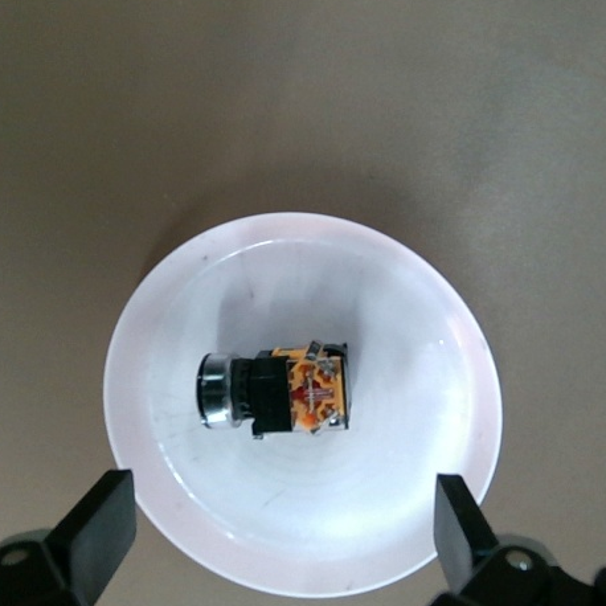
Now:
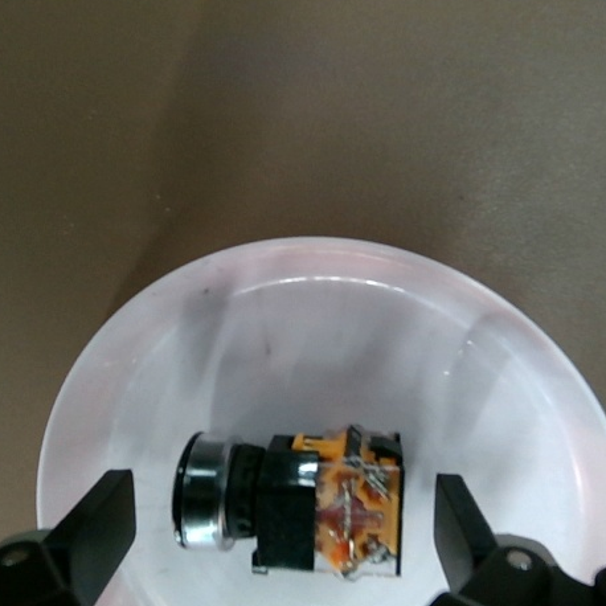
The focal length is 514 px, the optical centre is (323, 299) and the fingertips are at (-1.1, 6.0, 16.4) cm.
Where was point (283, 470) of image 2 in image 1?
[267, 369]
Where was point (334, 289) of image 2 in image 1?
[291, 247]
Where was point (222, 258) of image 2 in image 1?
[214, 233]
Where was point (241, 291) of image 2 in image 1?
[229, 255]
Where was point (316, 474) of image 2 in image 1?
[288, 368]
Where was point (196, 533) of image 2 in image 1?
[214, 416]
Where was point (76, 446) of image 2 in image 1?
[127, 373]
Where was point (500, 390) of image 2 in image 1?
[407, 307]
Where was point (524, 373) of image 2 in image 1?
[423, 296]
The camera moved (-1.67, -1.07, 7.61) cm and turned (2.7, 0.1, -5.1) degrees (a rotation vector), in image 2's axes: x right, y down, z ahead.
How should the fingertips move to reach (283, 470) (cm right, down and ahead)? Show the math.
Same point in image 1: (267, 369)
Lens distortion: small
With the camera's turn undone = (267, 369) rotated by (-2.7, -0.1, 5.1) degrees = (259, 388)
Disparity in y = 388 - 470 = -82 px
Pixels from centre = 388 - 299 = 89 px
Depth = (focal length * move down - pixels from centre * move ahead) / disparity = (514 * (-1.07) - 89 * 7.61) / (-82) = (-549.98 - 677.29) / (-82) = -1227.27 / (-82) = 15.0 cm
Right of the camera = (x - centre x) * depth / focal length = (283 - 323) * 15.0 / 514 = -1.2 cm
Down from the camera = (y - centre y) * depth / focal length = (470 - 299) * 15.0 / 514 = 5.0 cm
From the fingertips = (right, down, depth) - fingertips = (-1.2, 5.0, 15.0) - (-1.1, 6.0, 16.4) = (-0.1, -1.0, -1.4) cm
Between the fingers? maybe
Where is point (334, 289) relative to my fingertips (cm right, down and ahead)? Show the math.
Same point in image 1: (291, 247)
Lens distortion: small
With the camera's turn undone = (291, 247) rotated by (-2.7, -0.1, 5.1) degrees = (294, 269)
Disparity in x = 294 - 334 = -40 px
Pixels from centre = 294 - 323 = -29 px
Depth = (focal length * move right - pixels from centre * move ahead) / disparity = (514 * (-1.67) - (-29) * 7.61) / (-40) = (-858.38 - (-220.69)) / (-40) = -637.69 / (-40) = 15.9 cm
Right of the camera = (x - centre x) * depth / focal length = (334 - 323) * 15.9 / 514 = 0.3 cm
Down from the camera = (y - centre y) * depth / focal length = (289 - 299) * 15.9 / 514 = -0.3 cm
From the fingertips = (right, down, depth) - fingertips = (0.3, -0.3, 15.9) - (-1.1, 6.0, 16.4) = (1.4, -6.3, -0.5) cm
Between the fingers? no
